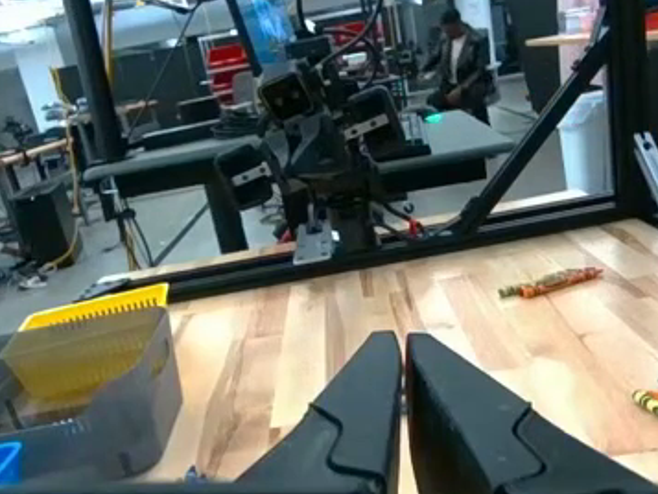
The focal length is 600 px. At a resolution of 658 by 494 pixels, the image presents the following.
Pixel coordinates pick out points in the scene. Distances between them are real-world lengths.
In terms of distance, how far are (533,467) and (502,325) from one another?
506 mm

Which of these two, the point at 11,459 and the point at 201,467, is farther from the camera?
the point at 201,467

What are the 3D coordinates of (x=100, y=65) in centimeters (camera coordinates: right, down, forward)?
(-42.0, -33.4, 111.3)

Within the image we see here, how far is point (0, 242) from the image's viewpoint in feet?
14.564

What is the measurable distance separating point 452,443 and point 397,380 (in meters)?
0.012

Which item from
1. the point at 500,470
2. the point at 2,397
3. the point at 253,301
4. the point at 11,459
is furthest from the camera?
the point at 253,301

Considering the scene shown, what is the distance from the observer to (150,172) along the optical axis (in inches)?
43.56

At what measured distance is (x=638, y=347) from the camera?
46.4cm

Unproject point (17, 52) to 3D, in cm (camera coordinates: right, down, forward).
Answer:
(-249.2, -155.8, 485.3)

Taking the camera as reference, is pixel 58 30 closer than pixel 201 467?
No

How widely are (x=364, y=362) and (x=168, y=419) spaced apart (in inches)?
17.04

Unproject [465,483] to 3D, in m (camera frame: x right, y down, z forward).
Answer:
(0.016, 0.028, 0.070)

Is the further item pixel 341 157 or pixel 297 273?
pixel 297 273

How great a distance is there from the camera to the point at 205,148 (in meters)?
1.076

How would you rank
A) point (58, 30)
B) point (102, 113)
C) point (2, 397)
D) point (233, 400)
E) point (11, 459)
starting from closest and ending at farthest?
point (11, 459), point (233, 400), point (2, 397), point (102, 113), point (58, 30)

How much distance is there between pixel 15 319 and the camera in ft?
11.108

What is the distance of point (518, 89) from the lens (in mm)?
5486

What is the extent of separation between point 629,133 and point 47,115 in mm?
5119

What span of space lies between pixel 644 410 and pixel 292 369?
0.952ft

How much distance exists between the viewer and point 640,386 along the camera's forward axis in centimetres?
41.7

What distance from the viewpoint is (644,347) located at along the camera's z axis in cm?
46.2

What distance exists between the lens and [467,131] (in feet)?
4.040

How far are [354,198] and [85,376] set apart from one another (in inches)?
14.62
